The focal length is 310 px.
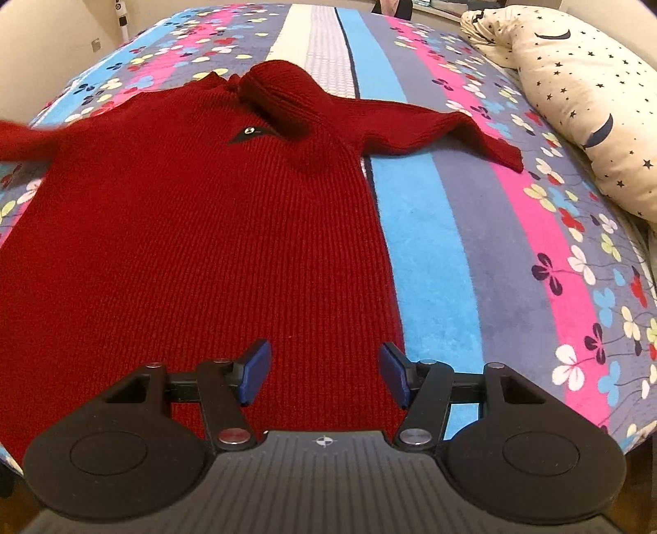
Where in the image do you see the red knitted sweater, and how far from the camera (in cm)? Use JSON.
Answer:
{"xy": [185, 230], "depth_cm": 28.1}

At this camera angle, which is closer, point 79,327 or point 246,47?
point 79,327

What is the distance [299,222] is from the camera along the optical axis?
29.7cm

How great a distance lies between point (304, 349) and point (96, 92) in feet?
2.46

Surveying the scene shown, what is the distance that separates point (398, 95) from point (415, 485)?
0.65 metres

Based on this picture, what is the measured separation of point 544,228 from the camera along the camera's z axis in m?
0.39

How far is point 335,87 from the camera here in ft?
1.67

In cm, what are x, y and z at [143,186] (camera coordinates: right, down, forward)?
(-21.2, -10.4, 30.5)

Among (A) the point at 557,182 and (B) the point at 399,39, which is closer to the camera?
(A) the point at 557,182

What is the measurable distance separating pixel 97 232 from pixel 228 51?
1.984 feet

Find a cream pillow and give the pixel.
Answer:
(583,102)

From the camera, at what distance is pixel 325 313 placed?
0.25m

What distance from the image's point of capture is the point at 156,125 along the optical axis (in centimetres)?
36.2

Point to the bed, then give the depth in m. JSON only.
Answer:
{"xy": [513, 254], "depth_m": 0.340}

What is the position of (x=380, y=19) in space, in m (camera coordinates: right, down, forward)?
(0.248, -1.141, 1.002)

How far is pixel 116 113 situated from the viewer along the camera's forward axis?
38.0cm

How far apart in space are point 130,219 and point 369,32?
102.1 cm

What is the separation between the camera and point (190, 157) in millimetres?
337

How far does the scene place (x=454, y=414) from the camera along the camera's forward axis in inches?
8.89

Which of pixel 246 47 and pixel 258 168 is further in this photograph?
pixel 246 47
